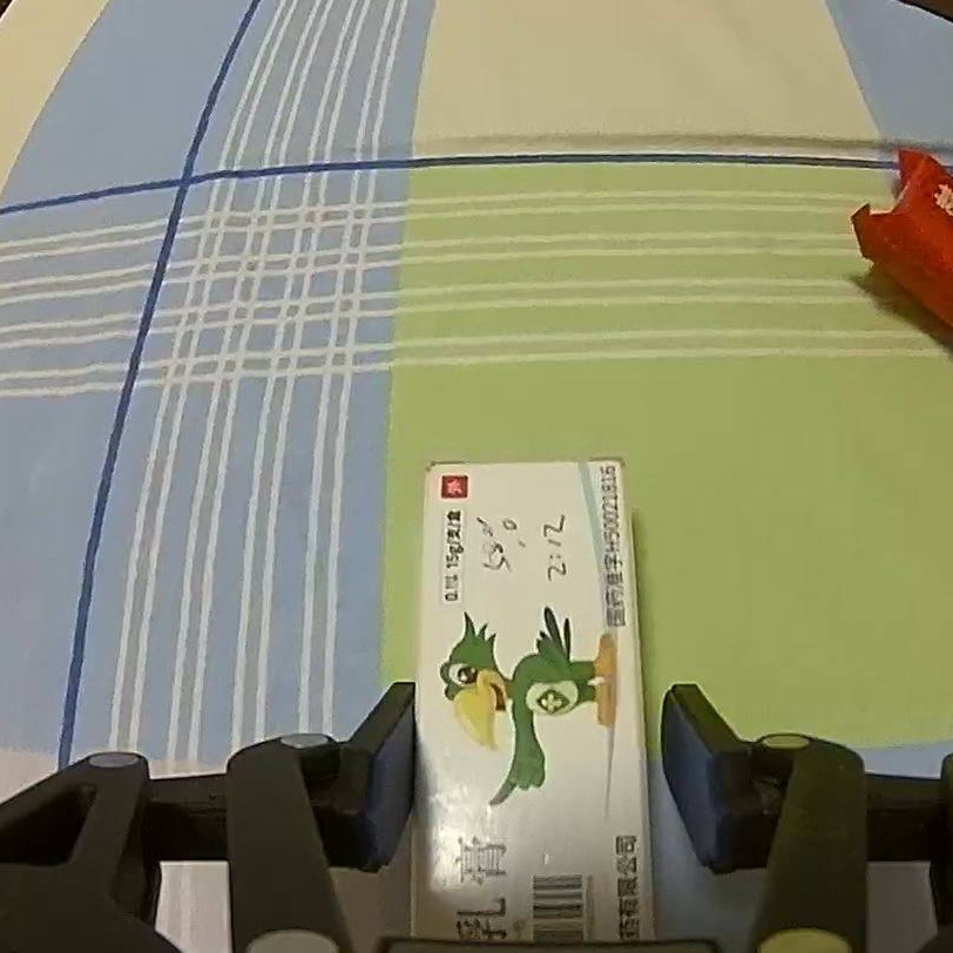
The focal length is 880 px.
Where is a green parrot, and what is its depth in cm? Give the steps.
Position in the image: (551, 697)
Opposite edges: (459, 720), (613, 654)
Span in pixels = sqrt((613 - 459)^2 + (720 - 654)^2) = 168 px
True span ≈ 2.8 cm
Distance from the camera = focal length * true span / span in pixels = 880 * 2.8 / 168 = 14.7 cm
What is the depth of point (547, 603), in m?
0.148
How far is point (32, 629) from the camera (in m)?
0.179
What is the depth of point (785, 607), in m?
0.181
